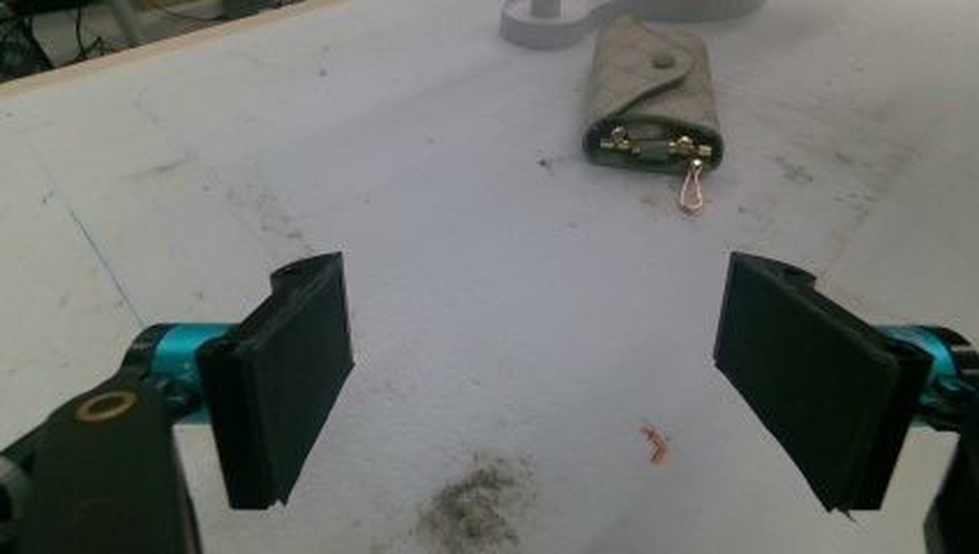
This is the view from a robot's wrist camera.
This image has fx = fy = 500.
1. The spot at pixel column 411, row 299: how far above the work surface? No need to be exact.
It's 0 cm up.
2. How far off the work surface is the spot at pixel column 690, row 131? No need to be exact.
It's 2 cm up.
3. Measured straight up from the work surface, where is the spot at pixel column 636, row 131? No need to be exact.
It's 2 cm up.
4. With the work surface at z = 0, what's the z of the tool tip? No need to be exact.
I'd estimate 5 cm.
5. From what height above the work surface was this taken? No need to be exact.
It's 14 cm up.
